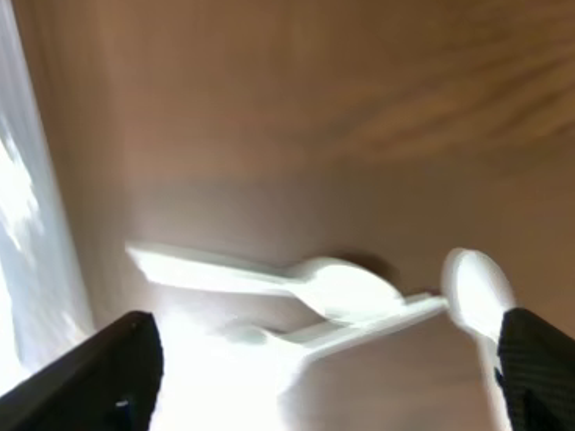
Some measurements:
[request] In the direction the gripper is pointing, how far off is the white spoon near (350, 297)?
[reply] Roughly 20.2 centimeters.
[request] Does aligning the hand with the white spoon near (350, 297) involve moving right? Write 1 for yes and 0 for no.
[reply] 1
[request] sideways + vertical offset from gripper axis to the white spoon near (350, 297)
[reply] Right 1.9 centimeters, down 15.2 centimeters.
